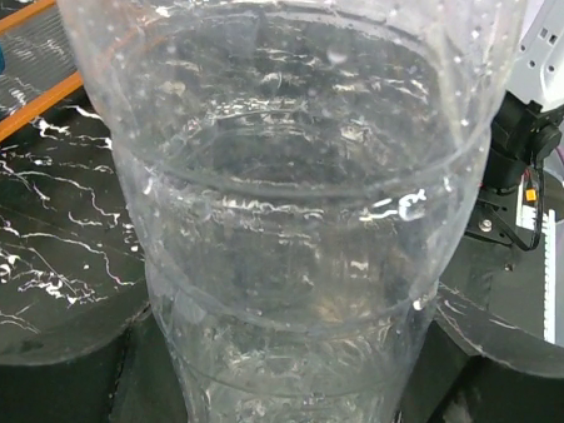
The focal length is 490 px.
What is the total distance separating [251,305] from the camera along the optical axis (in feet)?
0.259

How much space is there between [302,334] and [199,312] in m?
0.018

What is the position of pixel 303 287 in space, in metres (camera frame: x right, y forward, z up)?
(0.003, 0.077, -0.012)

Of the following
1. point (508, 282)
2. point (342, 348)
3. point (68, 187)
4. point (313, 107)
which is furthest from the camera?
point (68, 187)

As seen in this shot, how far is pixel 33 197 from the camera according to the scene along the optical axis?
0.543 meters

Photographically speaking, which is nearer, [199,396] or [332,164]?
[332,164]

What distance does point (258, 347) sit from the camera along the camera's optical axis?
0.084 m

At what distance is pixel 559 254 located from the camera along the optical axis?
0.537 metres

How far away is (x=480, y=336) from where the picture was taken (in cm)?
8.1

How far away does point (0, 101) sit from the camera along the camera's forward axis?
24.85 inches

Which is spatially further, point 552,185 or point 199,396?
point 552,185

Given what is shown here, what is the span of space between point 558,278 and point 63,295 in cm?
51.2

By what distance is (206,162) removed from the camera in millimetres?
69

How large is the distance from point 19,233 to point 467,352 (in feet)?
1.747

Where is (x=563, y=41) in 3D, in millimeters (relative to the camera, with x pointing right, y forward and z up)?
(246, 408, 148)

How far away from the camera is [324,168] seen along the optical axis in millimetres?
69

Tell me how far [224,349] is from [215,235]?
0.025 m

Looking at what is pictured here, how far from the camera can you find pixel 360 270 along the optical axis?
7.7 cm

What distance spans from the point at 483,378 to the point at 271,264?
34 mm

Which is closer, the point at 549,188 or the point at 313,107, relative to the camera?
the point at 313,107

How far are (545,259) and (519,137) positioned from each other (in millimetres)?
146

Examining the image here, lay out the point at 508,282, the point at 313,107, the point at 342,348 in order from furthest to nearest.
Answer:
the point at 508,282
the point at 342,348
the point at 313,107

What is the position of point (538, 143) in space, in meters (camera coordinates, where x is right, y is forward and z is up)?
(0.261, 0.480, 0.069)
